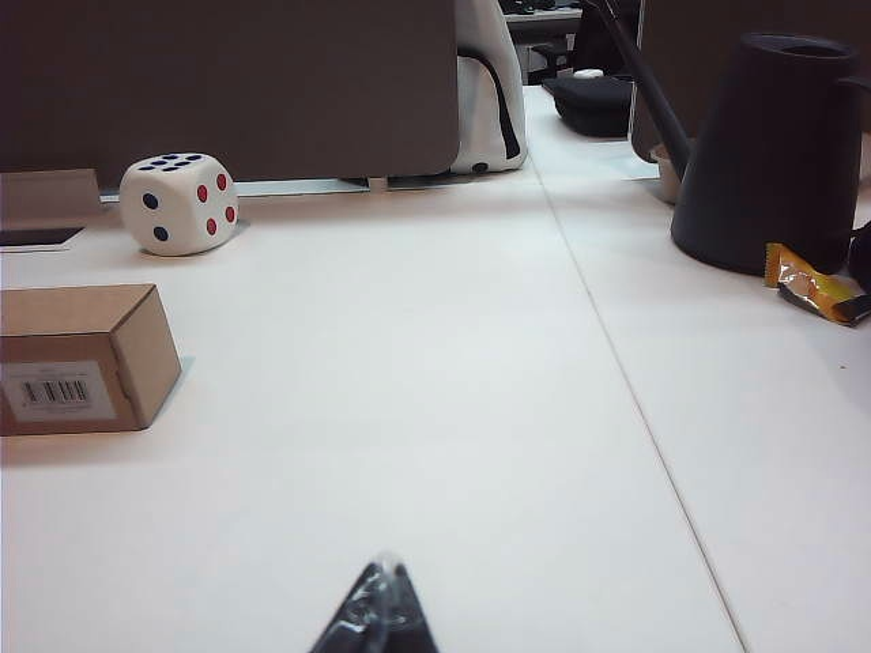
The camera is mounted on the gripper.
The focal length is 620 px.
Robot, is the barcode label near (x=59, y=389) under 10 cm from your finger tips? Reply YES or NO.
Answer: NO.
Please say if the box near (x=82, y=357) is on the left or right of the tool. Reply in plain English.
Answer: Left, judging by the image.
Could you estimate how far the box near (x=82, y=357) is from the camera? Reply in plain English.
Answer: Around 34.7 cm.
